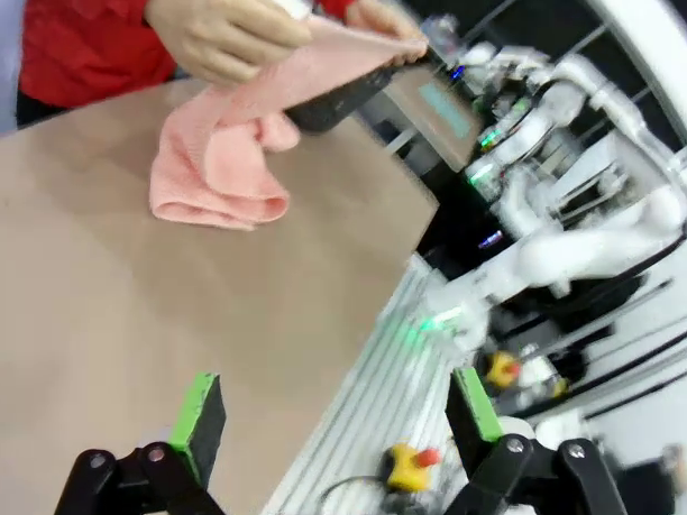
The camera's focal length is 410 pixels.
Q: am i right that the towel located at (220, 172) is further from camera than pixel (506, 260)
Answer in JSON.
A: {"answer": false}
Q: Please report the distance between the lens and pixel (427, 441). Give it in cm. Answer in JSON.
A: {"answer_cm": 84.4}
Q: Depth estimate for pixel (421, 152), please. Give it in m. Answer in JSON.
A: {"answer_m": 2.711}
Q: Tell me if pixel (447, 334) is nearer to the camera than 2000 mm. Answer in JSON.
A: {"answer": true}
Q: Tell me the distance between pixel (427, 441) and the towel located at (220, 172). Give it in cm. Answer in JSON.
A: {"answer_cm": 70.9}
